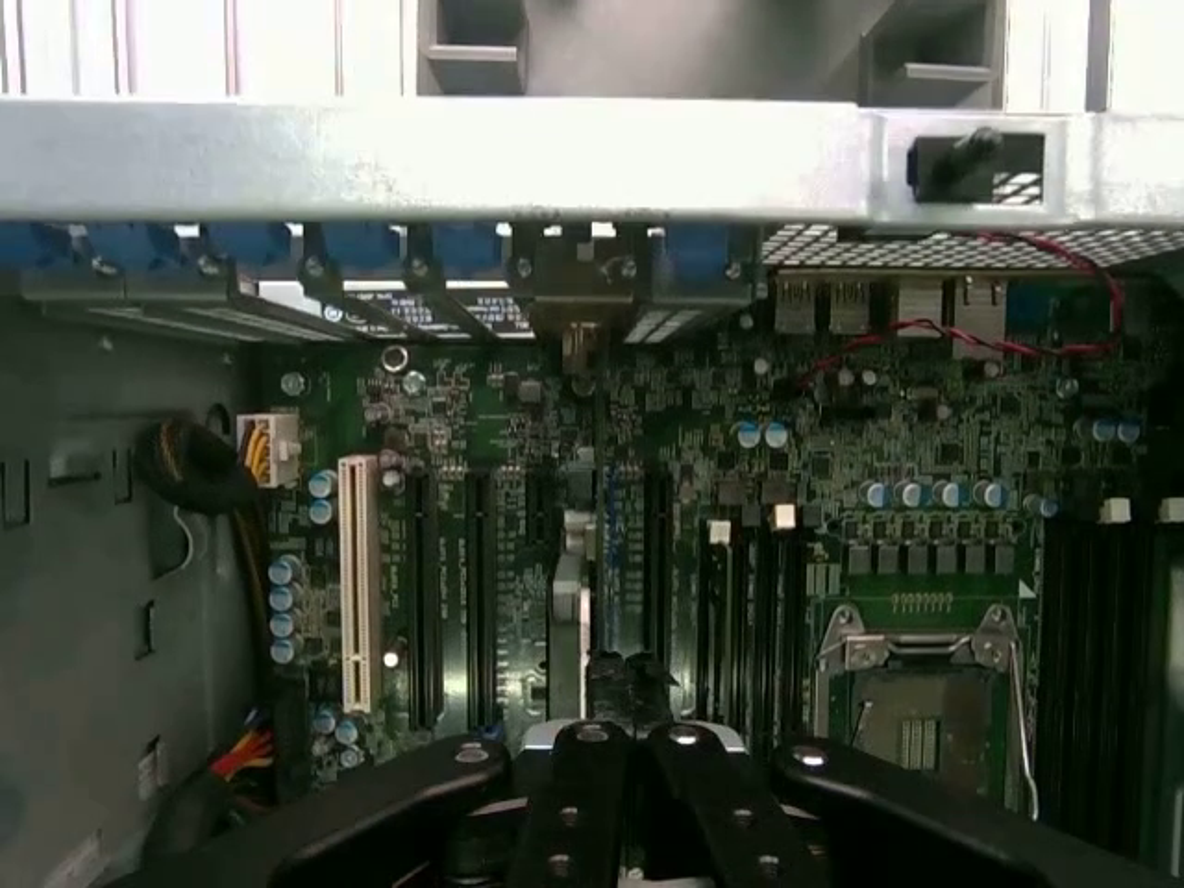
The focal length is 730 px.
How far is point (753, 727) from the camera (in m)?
0.259
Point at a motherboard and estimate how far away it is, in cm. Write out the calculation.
Location: (790, 507)
Edges: (270, 526), (1043, 546)
Size in pixels = √((1043 − 270)² + (546 − 526)²) = 773 px
True size ≈ 27.4 cm
Distance from the camera = focal length × true size / size in pixels = 730 × 27.4 / 773 = 25.9 cm
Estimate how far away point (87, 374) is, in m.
0.171
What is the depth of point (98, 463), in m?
0.176
